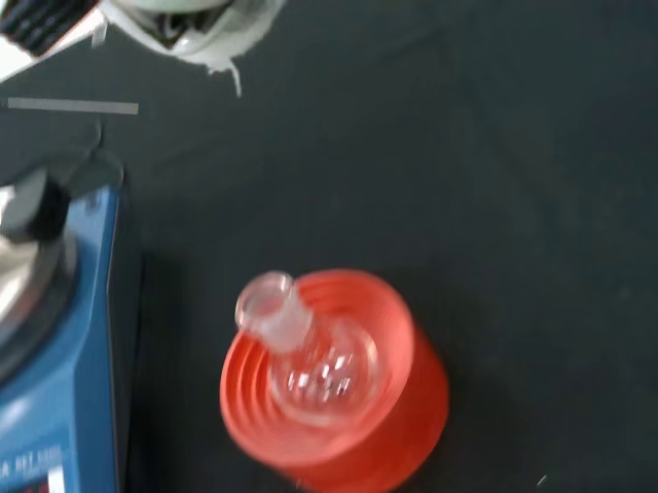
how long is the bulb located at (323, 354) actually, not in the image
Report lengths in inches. 2.8in
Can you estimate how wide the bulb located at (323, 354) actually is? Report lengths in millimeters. 43mm
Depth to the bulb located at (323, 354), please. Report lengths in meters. 0.266m
